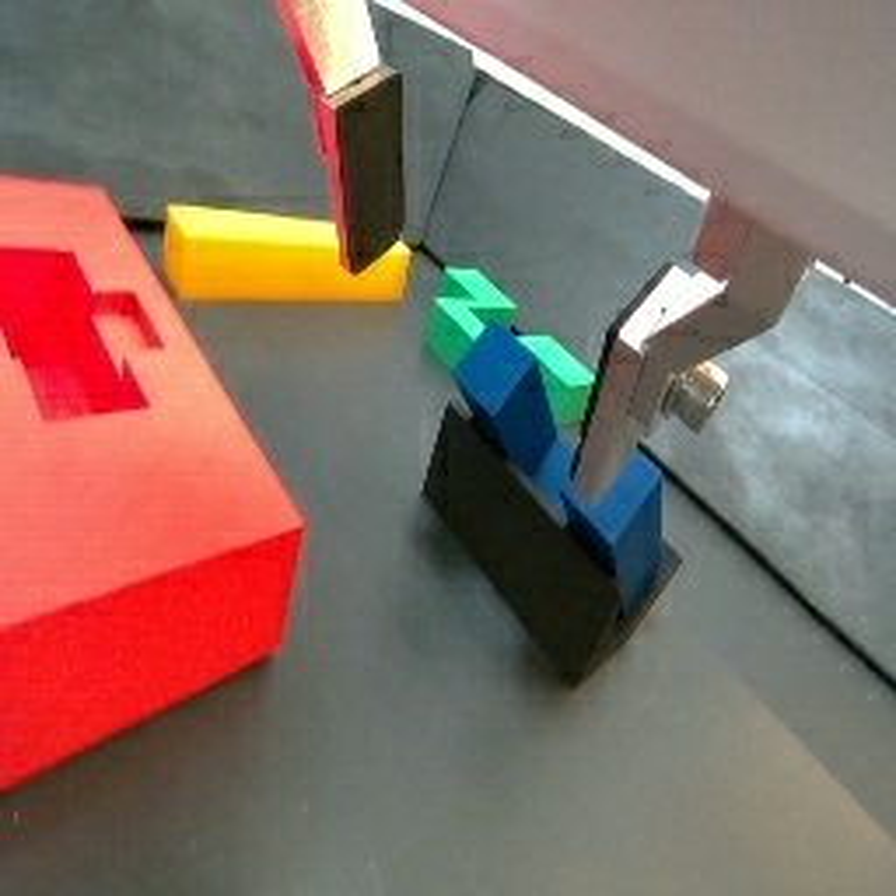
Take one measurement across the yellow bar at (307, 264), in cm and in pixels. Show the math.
Real size ≈ 19.6 cm
Edge pixels: (166, 250), (403, 275)
Size in pixels = √((403 − 166)² + (275 − 250)²) = 238 px
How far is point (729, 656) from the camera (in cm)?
32.4
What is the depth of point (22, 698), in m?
0.146
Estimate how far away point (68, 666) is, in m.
0.151
